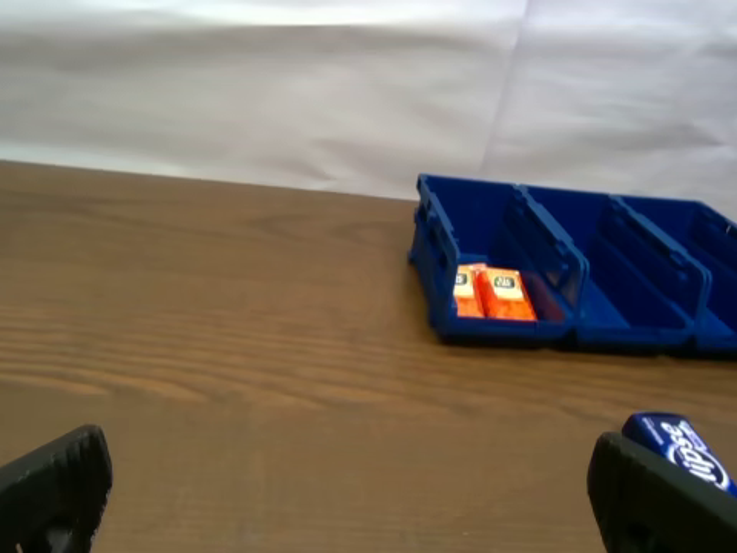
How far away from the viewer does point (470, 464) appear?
0.30 meters

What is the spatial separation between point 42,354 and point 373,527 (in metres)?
0.25

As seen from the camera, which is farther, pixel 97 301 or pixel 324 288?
pixel 324 288

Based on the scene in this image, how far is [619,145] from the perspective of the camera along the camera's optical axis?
607 millimetres

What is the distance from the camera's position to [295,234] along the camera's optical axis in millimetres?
514

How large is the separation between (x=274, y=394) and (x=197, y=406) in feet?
0.16

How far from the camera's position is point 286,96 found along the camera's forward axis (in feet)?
1.81

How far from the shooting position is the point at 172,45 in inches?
20.34

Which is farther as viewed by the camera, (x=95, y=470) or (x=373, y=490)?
(x=373, y=490)

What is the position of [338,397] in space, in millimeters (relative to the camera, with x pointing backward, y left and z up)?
(-334, 20, -81)

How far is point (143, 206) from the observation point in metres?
0.52

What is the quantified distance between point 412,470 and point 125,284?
27.4cm

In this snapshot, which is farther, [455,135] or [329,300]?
[455,135]

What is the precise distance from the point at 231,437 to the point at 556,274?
0.27 m

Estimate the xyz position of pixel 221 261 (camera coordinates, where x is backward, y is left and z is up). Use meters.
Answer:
(-0.449, 0.134, 0.013)

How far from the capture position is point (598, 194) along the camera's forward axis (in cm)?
49.9

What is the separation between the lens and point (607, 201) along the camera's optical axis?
498mm

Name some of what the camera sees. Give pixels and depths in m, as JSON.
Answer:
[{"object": "white backdrop", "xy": [166, 76], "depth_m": 0.532}]
